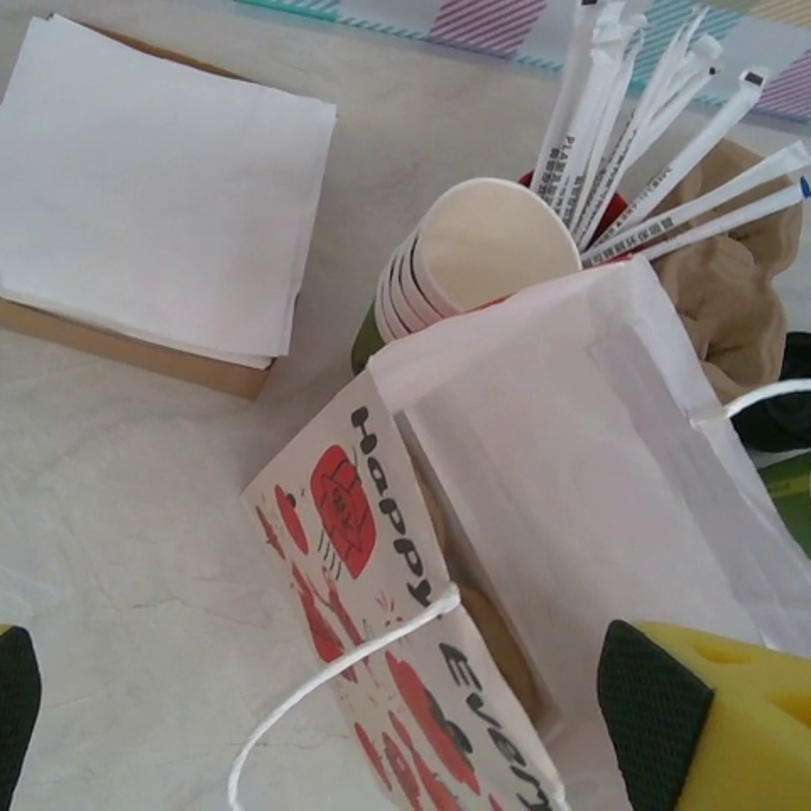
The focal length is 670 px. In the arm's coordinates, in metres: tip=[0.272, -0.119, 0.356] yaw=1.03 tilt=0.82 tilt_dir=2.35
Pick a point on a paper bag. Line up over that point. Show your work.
Paper bag: at (348, 524)
Going straight down, the gripper lands at: (174, 640)
Gap right in the image: about 0.050 m
Gap up in the image: about 0.043 m
Image right, in the arm's axes = (cos(yaw), sin(yaw)) = (cos(1.03), sin(1.03)) = (0.515, 0.857)
Image up, in the arm's axes = (-sin(yaw), cos(yaw)) = (-0.857, 0.515)
Move = gap right * image right + gap up * image up = 0.050 * (0.515, 0.857) + 0.043 * (-0.857, 0.515) = (-0.011, 0.065) m
New position = tip + move = (0.272, -0.119) + (-0.011, 0.065) = (0.261, -0.054) m
Distance to move = sqrt((-0.011)^2 + 0.065^2) = 0.066 m
Lined up to begin with (within 0.02 m)? 0.066 >= 0.02, so no
